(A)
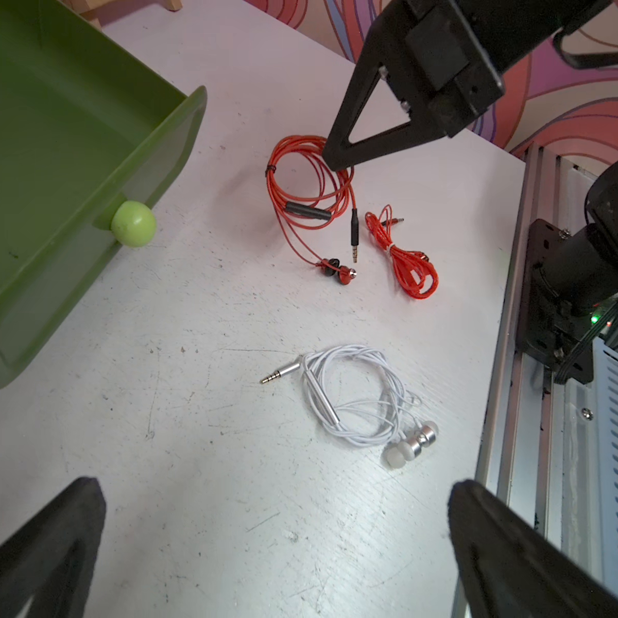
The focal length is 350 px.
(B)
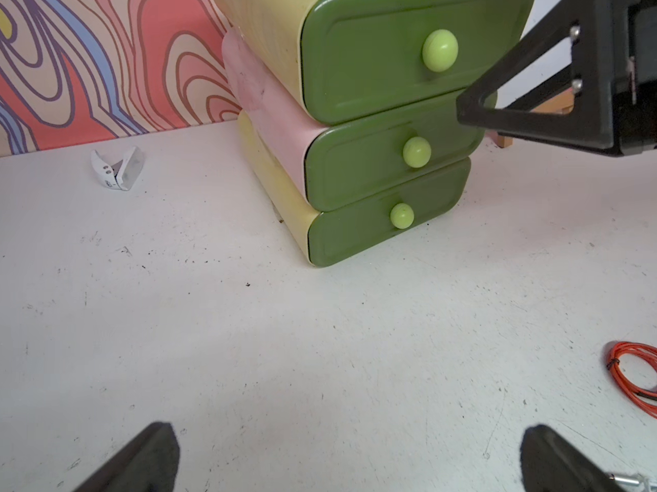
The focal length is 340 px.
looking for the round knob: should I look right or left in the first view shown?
Left
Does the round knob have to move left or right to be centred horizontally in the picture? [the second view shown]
Left
